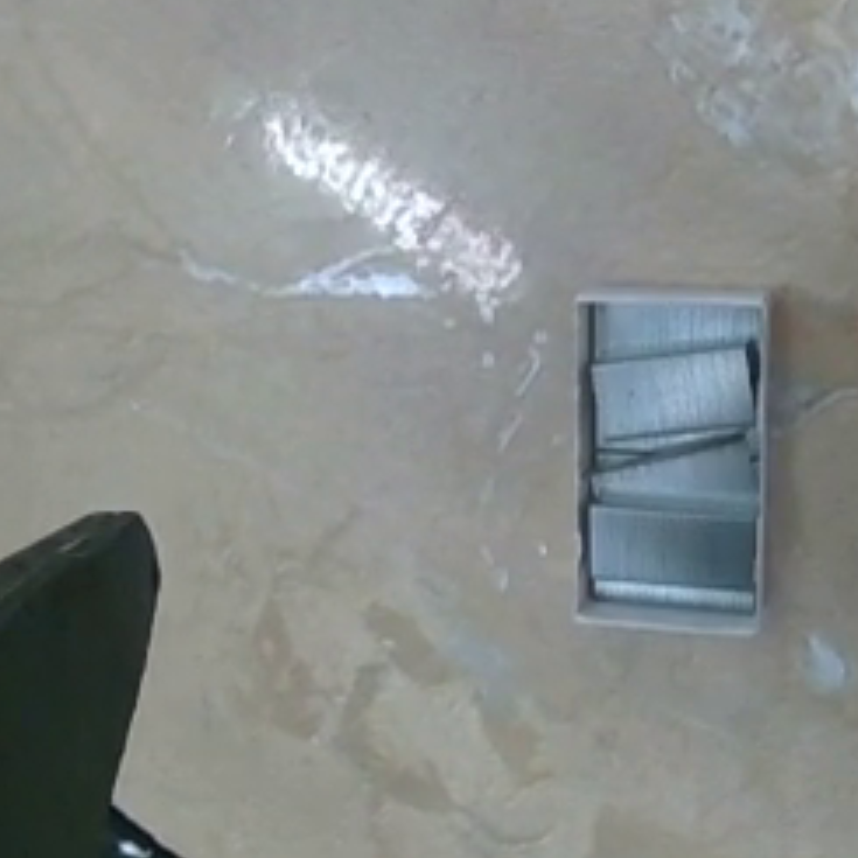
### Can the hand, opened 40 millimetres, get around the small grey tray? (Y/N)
Y

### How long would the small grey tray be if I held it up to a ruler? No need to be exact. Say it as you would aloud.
Fifty-three millimetres

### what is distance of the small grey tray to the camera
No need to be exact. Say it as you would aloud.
Two hundred fifteen millimetres

